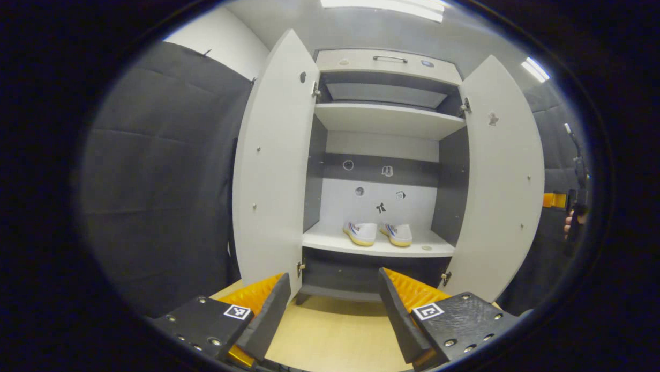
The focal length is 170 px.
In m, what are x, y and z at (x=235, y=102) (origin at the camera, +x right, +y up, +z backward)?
(-0.738, 0.732, -1.034)

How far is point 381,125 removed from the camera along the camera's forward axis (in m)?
0.598

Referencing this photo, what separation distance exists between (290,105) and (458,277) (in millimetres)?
698

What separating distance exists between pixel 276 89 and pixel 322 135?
1.374 feet

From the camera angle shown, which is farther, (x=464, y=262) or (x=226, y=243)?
(x=226, y=243)

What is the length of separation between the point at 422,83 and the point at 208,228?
4.523 feet

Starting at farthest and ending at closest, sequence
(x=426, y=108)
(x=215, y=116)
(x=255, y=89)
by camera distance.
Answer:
1. (x=215, y=116)
2. (x=426, y=108)
3. (x=255, y=89)

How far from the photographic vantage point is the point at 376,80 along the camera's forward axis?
0.497 m

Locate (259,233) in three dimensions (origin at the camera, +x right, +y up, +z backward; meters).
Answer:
(-0.127, -0.096, -0.279)

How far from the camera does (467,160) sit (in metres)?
0.415

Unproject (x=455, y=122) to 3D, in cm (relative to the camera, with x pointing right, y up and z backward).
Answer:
(41.1, 24.1, -41.3)

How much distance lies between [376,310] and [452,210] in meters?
0.563

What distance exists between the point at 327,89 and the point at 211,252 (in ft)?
4.013

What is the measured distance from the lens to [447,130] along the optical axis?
0.500 metres

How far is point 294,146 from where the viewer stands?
0.395 metres

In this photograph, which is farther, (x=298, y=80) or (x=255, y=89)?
(x=298, y=80)

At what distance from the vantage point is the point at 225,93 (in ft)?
2.963

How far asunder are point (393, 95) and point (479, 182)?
50.8 centimetres

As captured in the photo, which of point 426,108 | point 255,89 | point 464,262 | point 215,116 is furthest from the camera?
point 215,116

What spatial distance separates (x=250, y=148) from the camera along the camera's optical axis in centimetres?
23.6

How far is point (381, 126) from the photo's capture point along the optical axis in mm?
610

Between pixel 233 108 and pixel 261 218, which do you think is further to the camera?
pixel 233 108

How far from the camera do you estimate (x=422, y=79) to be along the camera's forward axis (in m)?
0.415
